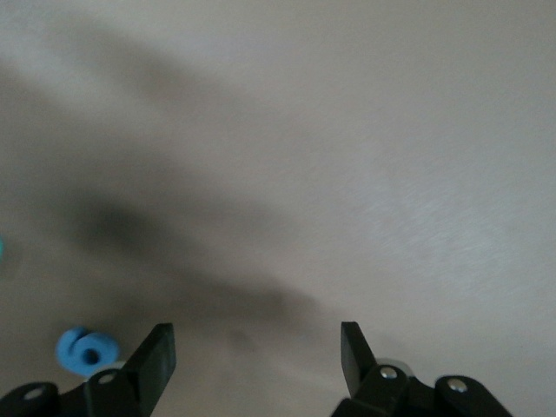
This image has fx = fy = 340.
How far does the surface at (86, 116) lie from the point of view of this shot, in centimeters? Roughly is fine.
21 cm

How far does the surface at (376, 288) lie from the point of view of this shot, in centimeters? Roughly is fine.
20 cm

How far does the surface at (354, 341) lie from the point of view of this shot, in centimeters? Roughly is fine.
13 cm

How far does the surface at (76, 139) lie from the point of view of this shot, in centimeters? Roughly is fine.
21 cm

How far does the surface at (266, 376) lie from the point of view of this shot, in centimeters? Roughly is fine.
20 cm

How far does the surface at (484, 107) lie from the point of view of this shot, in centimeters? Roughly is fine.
20 cm

